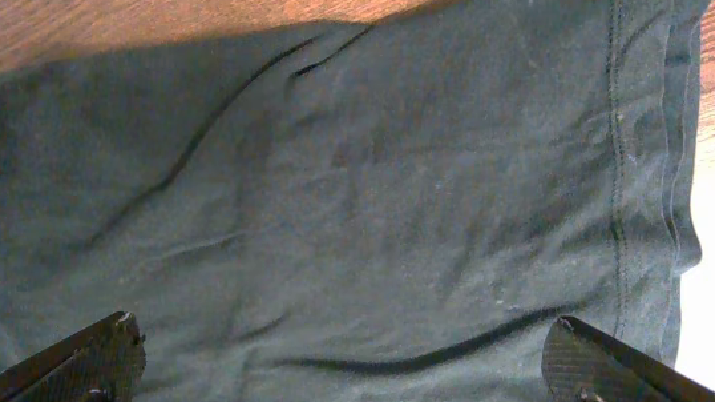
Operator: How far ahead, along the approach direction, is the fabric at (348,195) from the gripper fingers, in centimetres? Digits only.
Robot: 14.4
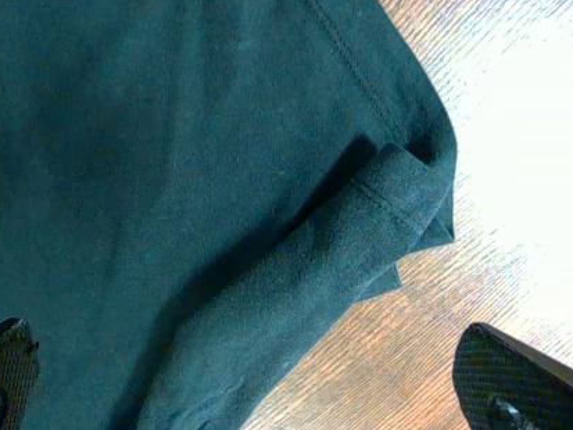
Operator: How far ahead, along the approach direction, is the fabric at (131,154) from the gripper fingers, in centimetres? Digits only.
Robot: 12.6
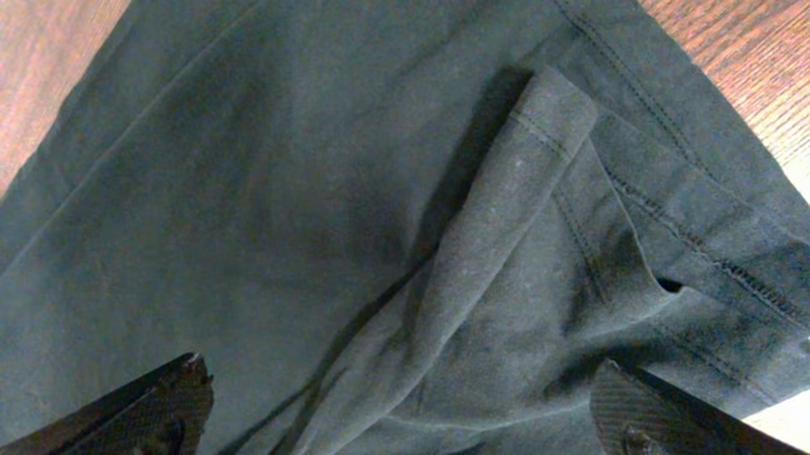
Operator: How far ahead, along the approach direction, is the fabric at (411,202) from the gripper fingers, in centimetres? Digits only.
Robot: 12.7
